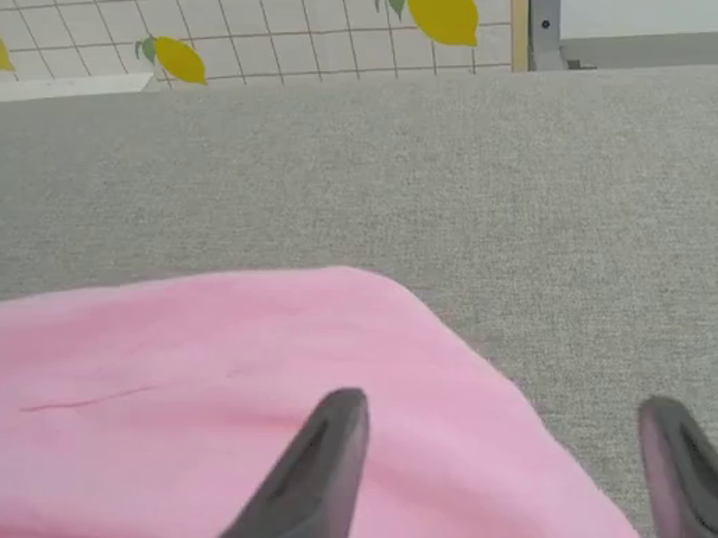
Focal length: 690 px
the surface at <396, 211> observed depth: 28.1 cm
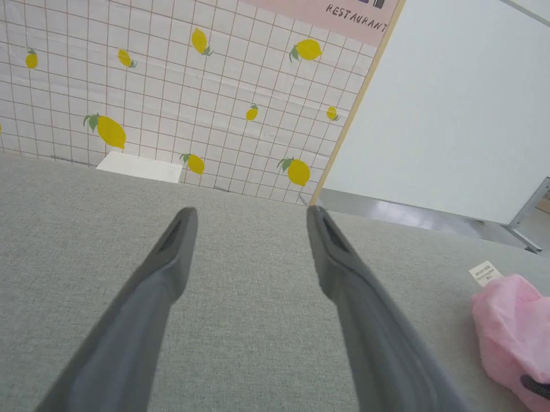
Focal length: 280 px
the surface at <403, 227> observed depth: 48.0 cm
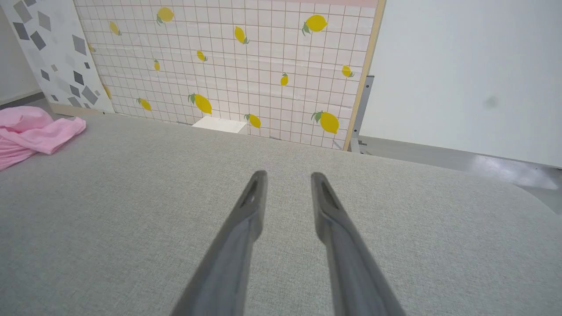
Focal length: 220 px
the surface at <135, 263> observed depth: 21.9 cm
